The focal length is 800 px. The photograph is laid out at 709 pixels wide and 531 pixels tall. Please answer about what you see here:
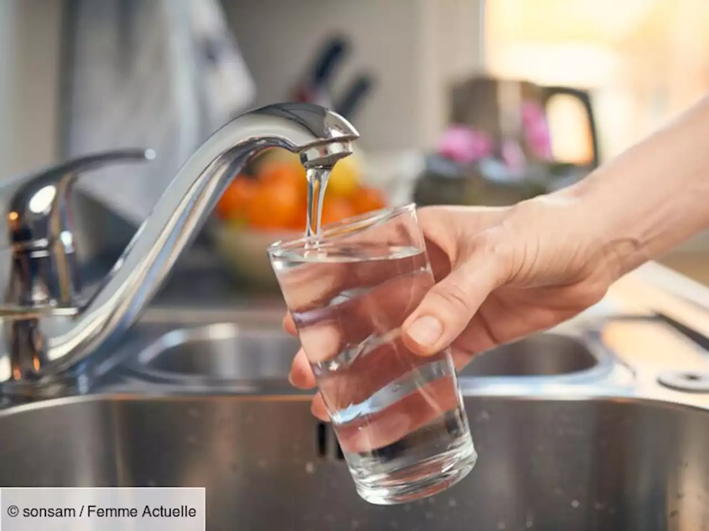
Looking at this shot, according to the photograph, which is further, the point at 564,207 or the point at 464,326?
the point at 564,207

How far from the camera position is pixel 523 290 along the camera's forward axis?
583mm

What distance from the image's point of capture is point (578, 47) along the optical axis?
10.4ft

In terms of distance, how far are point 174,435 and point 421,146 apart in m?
1.53

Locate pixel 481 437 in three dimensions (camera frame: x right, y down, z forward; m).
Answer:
(0.09, 0.12, 0.57)

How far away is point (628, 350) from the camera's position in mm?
687

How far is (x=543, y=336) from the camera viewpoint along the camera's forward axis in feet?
2.59

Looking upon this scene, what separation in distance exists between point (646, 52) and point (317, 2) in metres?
1.57

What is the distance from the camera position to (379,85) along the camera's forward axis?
1935mm

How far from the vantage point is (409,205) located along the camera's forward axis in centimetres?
43

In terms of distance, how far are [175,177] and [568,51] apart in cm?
297

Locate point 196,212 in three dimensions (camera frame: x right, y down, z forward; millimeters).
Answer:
(-102, -34, 518)

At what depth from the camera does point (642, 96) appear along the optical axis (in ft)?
9.51

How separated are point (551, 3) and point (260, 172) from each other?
82.9 inches

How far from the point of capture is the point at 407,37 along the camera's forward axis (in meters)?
1.92

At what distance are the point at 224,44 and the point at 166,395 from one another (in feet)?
3.03

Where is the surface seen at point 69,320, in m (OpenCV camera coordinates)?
(-0.21, 0.04, 0.58)

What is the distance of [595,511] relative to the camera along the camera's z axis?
55 centimetres

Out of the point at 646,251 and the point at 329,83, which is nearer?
the point at 646,251

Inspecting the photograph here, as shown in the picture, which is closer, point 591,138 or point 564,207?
point 564,207

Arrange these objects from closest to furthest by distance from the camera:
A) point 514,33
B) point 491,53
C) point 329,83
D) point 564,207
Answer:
point 564,207 < point 329,83 < point 491,53 < point 514,33

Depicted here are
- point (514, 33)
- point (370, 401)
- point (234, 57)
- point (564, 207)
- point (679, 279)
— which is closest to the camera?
point (370, 401)

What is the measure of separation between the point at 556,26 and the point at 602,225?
2.86 metres
